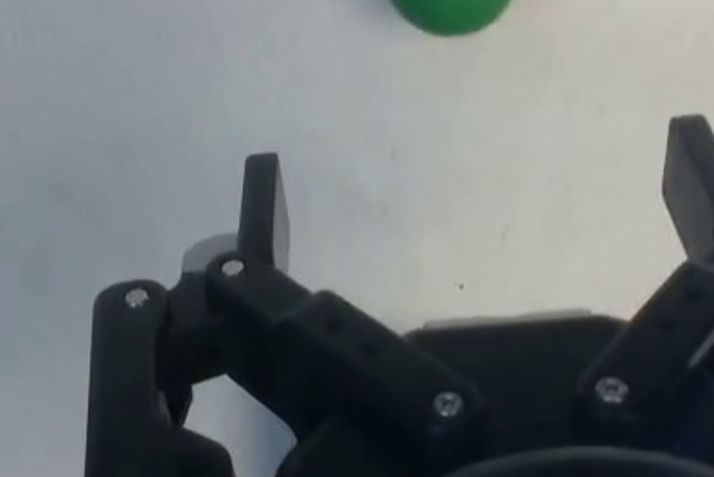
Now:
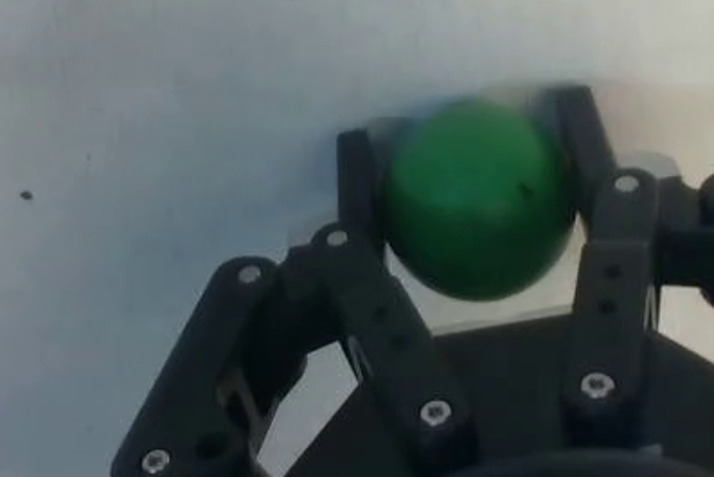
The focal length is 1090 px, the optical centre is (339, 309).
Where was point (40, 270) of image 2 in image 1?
[62, 45]
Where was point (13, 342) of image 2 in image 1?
[34, 112]
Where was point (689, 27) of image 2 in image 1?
out of view
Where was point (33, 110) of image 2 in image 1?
out of view
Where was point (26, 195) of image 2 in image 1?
out of view
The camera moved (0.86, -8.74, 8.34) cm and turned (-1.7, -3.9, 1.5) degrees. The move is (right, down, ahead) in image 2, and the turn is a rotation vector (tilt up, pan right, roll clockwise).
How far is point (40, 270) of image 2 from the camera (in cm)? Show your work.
In image 1: (62, 45)
Lens distortion: small
Without the rotation = (62, 45) rotated by (1.7, 3.9, -1.5) degrees = (131, 21)
Parallax in y = 21 - 270 = -249 px
Pixels from centre = 21 - 309 = -288 px
Depth = (focal length · move down - pixels from centre · move ahead) / parallax = (1090 · (-8.74) - (-288) · 8.34) / (-249) = (-9526.6 - (-2401.92)) / (-249) = -7124.68 / (-249) = 28.6 cm
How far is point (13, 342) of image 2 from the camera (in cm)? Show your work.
In image 1: (34, 112)
Lens distortion: small
Without the rotation = (34, 112) rotated by (1.7, 3.9, -1.5) degrees = (106, 89)
Parallax in y = 89 - 342 = -253 px
Pixels from centre = 89 - 309 = -220 px
Depth = (focal length · move down - pixels from centre · move ahead) / parallax = (1090 · (-8.74) - (-220) · 8.34) / (-253) = (-9526.6 - (-1834.8)) / (-253) = -7691.8 / (-253) = 30.4 cm
